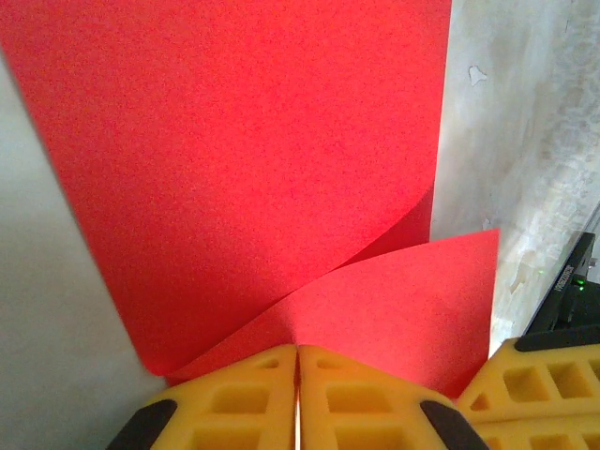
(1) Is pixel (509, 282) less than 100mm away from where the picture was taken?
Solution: nope
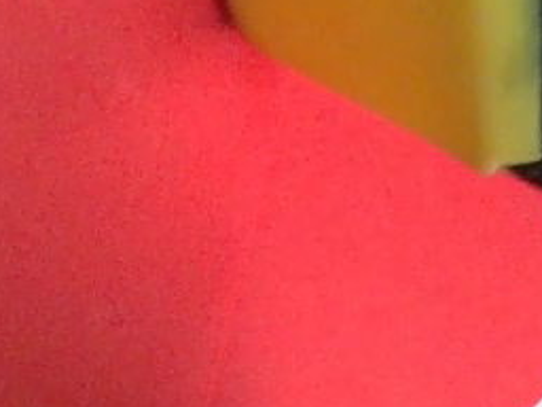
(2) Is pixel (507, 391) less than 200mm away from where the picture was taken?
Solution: yep
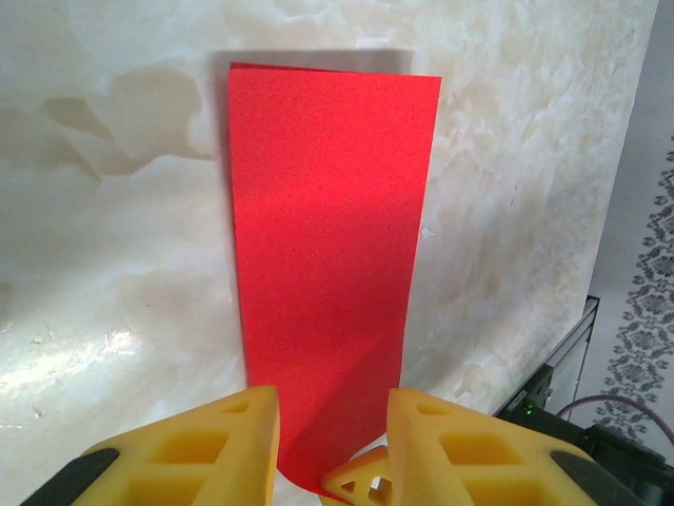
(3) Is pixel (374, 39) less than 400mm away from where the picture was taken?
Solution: yep
